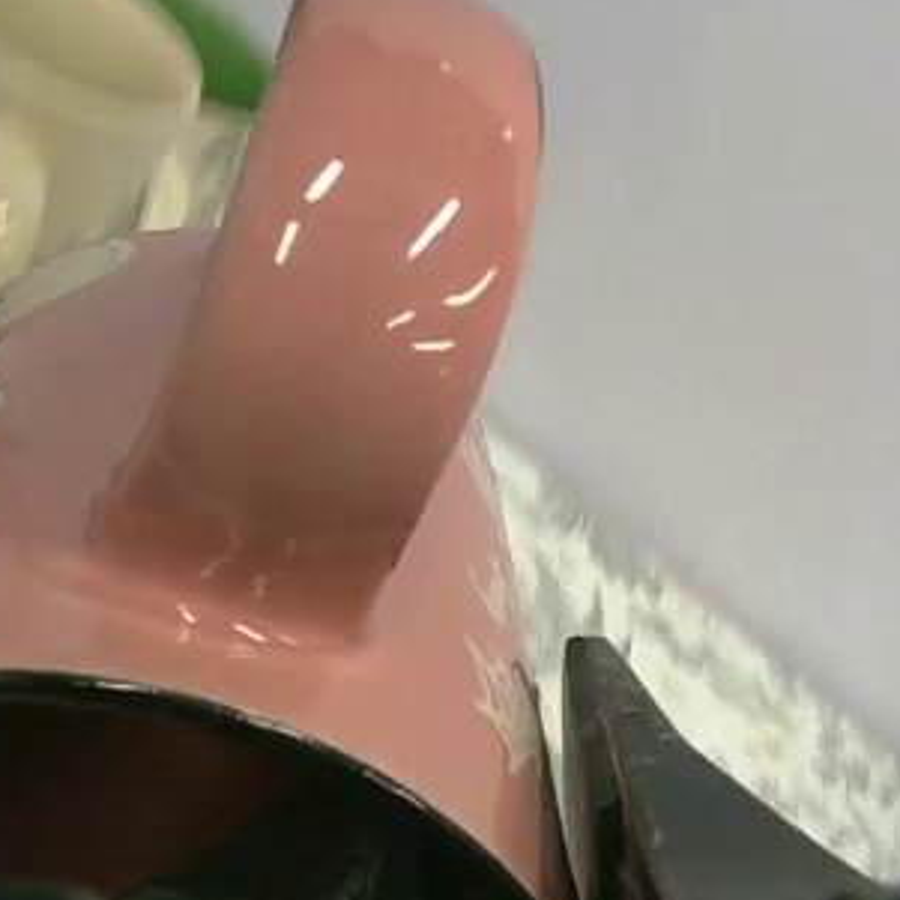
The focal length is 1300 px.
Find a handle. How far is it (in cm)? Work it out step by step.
Pixel: (303, 429)
Endpoints: (213, 248), (491, 358)
Size in the image = √((491 − 213)² + (358 − 248)²) = 299 px
Physical size ≈ 1.9 cm
Distance from the camera = focal length × physical size ÷ size in the image = 1300 × 1.9 ÷ 299 = 8.3 cm
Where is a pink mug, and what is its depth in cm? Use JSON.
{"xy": [118, 608], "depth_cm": 8.5}
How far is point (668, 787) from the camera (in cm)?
9.6
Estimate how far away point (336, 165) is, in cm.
8.2
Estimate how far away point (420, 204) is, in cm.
8.3
